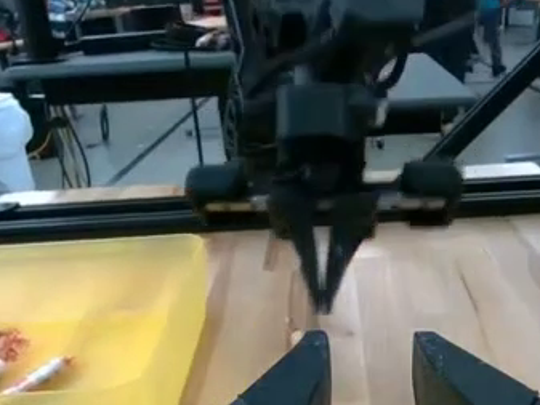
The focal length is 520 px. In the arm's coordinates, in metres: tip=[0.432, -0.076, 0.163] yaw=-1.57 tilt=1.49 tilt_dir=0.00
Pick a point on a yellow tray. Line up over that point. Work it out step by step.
Yellow tray: at (101, 298)
Spot straight below the gripper: below the image
Offset right in the image: about -0.211 m
Offset up in the image: about 0.304 m
Image right, in the arm's axes = (cos(yaw), sin(yaw)) = (cos(-1.57), sin(-1.57)) = (0.001, -1.000)
Image up, in the arm's axes = (-sin(yaw), cos(yaw)) = (1.000, 0.001)
Move = offset right * image right + offset up * image up = -0.211 * (0.001, -1.000) + 0.304 * (1.000, 0.001) = (0.304, 0.211) m
Goal = tip + move = (0.432, -0.076) + (0.304, 0.211) = (0.736, 0.135) m
Length of the move = sqrt(0.304^2 + 0.211^2) = 0.370 m
Lined up before the move (within 0.02 m)? 0.370 >= 0.02, so no
